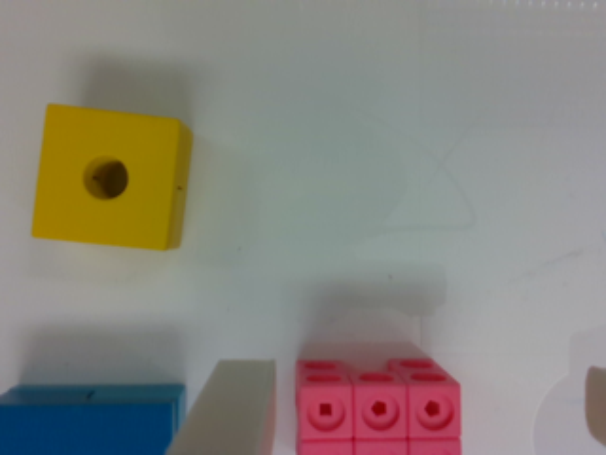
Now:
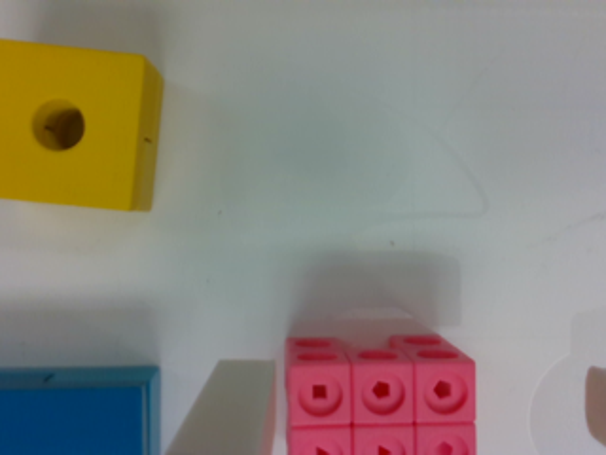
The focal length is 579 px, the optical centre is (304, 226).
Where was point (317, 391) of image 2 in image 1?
[323, 409]
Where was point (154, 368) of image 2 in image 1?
[181, 386]
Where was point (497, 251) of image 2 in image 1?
[483, 285]
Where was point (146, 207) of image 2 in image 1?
[176, 245]
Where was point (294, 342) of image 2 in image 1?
[303, 364]
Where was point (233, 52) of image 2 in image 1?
[253, 110]
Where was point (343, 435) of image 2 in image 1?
[346, 447]
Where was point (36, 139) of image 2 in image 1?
[87, 189]
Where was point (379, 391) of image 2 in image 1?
[377, 409]
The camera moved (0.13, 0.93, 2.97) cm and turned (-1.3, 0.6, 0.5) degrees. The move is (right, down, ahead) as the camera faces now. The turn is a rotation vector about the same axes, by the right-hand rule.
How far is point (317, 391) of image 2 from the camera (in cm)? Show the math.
In image 1: (323, 409)
Lens distortion: small
Without the rotation = (323, 409) rotated by (1.3, -0.6, -0.5) degrees = (318, 394)
Disparity in y = 394 - 391 = 3 px, too small to triangulate
Depth by eye ≈ 17.5 cm
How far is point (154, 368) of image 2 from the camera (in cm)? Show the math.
In image 1: (181, 386)
Lens distortion: small
Without the rotation = (181, 386) rotated by (1.3, -0.6, -0.5) degrees = (177, 373)
Disparity in x = 177 - 154 = 23 px
Pixels from centre = 177 - 304 = -127 px
Depth = (focal length × move right - pixels from centre × move ahead) / disparity = (579 × 0.13 - (-127) × 2.97) / 23 = (75.27 - (-377.19)) / 23 = 452.46 / 23 = 19.7 cm
